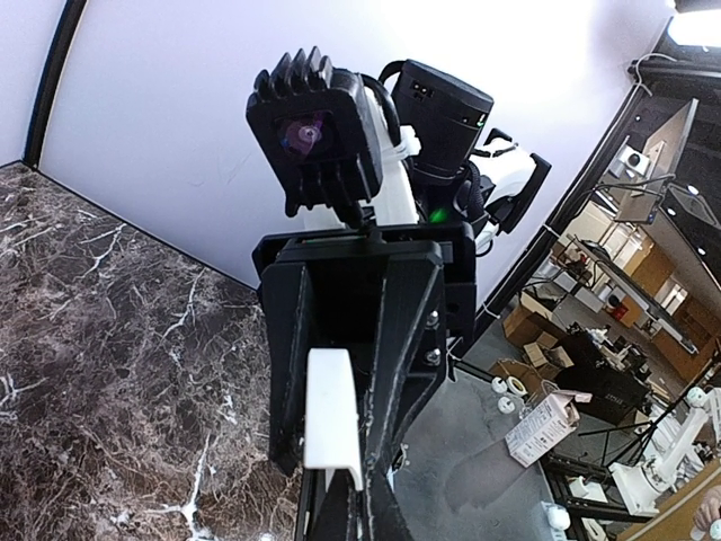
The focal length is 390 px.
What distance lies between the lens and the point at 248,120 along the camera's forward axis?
10.9 centimetres

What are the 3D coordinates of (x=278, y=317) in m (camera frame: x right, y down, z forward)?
(-0.027, 0.017, 0.142)

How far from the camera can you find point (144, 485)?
11.72 inches

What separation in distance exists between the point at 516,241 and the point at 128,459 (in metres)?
0.702

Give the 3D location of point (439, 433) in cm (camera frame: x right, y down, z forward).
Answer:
(14.9, 27.1, 60.0)

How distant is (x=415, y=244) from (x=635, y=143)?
700 mm

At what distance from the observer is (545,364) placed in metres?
3.050

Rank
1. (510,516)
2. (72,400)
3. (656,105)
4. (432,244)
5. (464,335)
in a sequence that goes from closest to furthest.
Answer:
1. (432,244)
2. (464,335)
3. (72,400)
4. (510,516)
5. (656,105)

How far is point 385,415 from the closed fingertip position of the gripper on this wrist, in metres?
0.023

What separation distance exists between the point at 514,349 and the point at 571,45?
3.128 meters

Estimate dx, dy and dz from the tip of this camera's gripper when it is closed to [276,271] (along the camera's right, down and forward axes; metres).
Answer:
(-0.033, -0.054, 0.064)

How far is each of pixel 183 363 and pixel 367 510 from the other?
1.469 feet

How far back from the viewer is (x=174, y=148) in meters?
0.632

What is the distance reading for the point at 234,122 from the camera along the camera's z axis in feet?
2.006

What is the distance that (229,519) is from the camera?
318mm

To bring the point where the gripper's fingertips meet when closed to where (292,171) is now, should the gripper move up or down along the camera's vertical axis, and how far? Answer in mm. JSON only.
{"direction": "up", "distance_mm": 88}

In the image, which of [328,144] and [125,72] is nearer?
[328,144]

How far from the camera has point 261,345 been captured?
0.564m

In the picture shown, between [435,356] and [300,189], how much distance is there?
0.089 metres

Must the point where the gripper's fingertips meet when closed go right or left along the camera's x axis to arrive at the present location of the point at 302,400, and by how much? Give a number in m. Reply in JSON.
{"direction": "left", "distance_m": 0.019}

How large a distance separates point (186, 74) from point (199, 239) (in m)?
0.311

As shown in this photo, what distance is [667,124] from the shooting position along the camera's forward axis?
1.693 ft

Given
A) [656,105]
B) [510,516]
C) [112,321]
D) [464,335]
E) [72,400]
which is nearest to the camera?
[464,335]

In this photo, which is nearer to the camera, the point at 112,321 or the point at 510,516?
the point at 112,321

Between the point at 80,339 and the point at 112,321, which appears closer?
the point at 80,339

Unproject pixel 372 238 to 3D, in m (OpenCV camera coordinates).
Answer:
(0.009, -0.014, 0.163)

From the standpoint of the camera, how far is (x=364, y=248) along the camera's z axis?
0.513 feet
